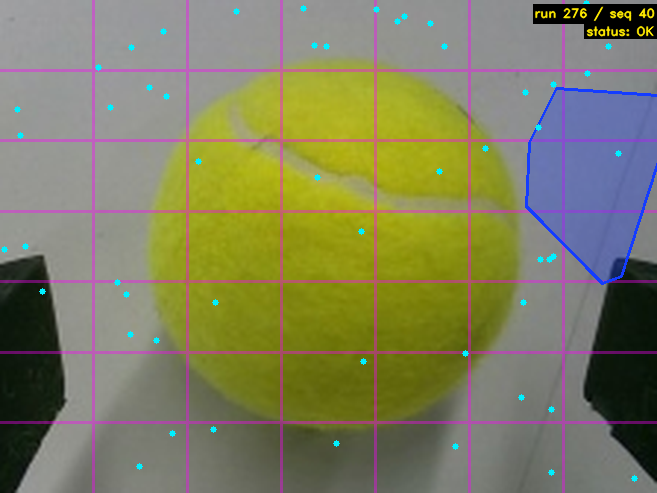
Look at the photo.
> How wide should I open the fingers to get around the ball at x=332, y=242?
59 millimetres
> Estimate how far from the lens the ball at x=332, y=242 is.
87 millimetres
